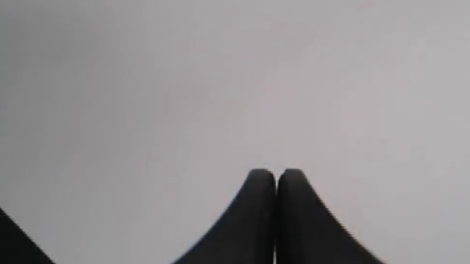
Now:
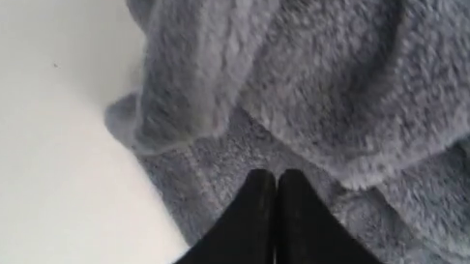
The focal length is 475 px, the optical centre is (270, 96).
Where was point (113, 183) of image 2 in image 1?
out of view
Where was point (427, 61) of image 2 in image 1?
out of view
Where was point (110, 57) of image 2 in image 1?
out of view
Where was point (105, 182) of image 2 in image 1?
out of view
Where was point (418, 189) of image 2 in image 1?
out of view
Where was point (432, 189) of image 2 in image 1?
out of view
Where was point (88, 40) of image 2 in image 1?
out of view
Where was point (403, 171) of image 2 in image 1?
out of view
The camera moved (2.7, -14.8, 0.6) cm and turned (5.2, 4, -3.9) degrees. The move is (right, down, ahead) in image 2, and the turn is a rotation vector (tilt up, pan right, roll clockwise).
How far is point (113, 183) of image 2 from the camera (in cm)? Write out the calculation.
Match in image 1: out of view, so can't triangulate
Depth by eye ≈ 22.3 cm
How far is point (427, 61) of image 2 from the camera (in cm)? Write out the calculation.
Match in image 1: out of view, so can't triangulate
Depth by eye ≈ 11.9 cm
